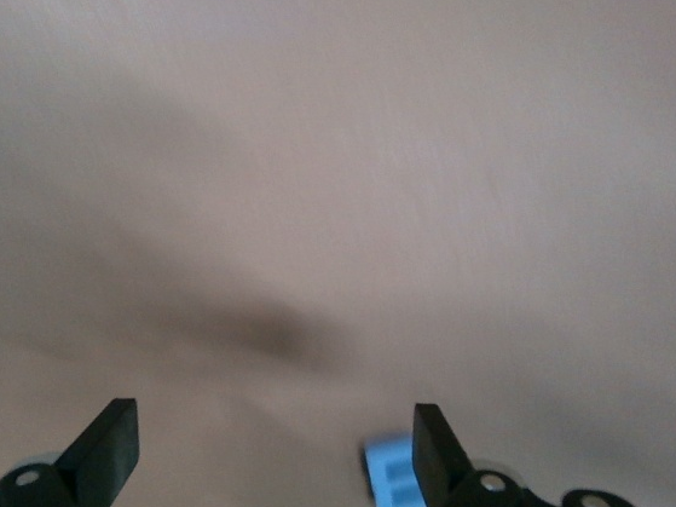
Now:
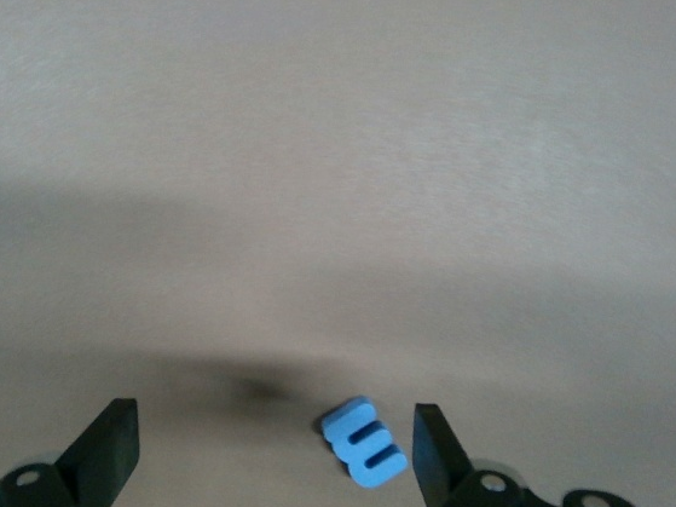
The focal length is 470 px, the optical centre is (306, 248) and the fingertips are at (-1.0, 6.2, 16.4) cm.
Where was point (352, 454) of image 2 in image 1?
[385, 490]
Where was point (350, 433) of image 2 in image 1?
[389, 471]
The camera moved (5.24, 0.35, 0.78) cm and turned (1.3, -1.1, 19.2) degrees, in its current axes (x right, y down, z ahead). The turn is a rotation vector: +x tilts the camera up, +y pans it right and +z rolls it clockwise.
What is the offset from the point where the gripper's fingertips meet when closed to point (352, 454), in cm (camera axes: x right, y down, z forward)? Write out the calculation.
Same point in image 1: (385, 490)
Lens distortion: small
With the camera's turn undone = (385, 490) rotated by (-1.3, 1.1, -19.2) degrees = (473, 463)
Disparity in x = 473 - 352 = 121 px
Pixels from centre = 473 - 306 = 167 px
Depth = (focal length * move right - pixels from centre * move ahead) / disparity = (470 * 5.24 - 167 * 0.78) / 121 = (2462.8 - 130.26) / 121 = 2332.54 / 121 = 19.3 cm
Right of the camera = (x - centre x) * depth / focal length = (352 - 306) * 19.3 / 470 = 1.9 cm
Down from the camera = (y - centre y) * depth / focal length = (454 - 248) * 19.3 / 470 = 8.5 cm
Offset = (right, down, depth) - fingertips = (1.9, 8.5, 19.3) - (-1.0, 6.2, 16.4) = (2.9, 2.3, 2.9) cm
Would the fingertips close on that exact spot? no
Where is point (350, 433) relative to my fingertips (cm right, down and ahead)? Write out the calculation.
Same point in image 1: (389, 471)
Lens distortion: small
With the camera's turn undone = (389, 471) rotated by (-1.3, 1.1, -19.2) degrees = (471, 443)
Disparity in x = 471 - 350 = 121 px
Pixels from centre = 471 - 306 = 165 px
Depth = (focal length * move right - pixels from centre * move ahead) / disparity = (470 * 5.24 - 165 * 0.78) / 121 = (2462.8 - 128.7) / 121 = 2334.1 / 121 = 19.3 cm
Right of the camera = (x - centre x) * depth / focal length = (350 - 306) * 19.3 / 470 = 1.8 cm
Down from the camera = (y - centre y) * depth / focal length = (433 - 248) * 19.3 / 470 = 7.6 cm
Offset = (right, down, depth) - fingertips = (1.8, 7.6, 19.3) - (-1.0, 6.2, 16.4) = (2.8, 1.4, 2.9) cm
Would the fingertips close on that exact spot? no
